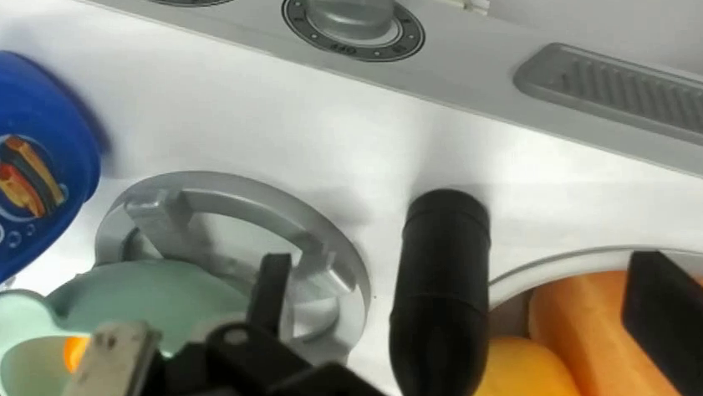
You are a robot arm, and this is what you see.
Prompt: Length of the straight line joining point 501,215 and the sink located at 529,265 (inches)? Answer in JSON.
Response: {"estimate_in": 1.0}

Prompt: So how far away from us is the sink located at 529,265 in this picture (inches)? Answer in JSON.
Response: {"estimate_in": 9.5}

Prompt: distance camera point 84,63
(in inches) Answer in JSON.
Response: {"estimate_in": 8.8}

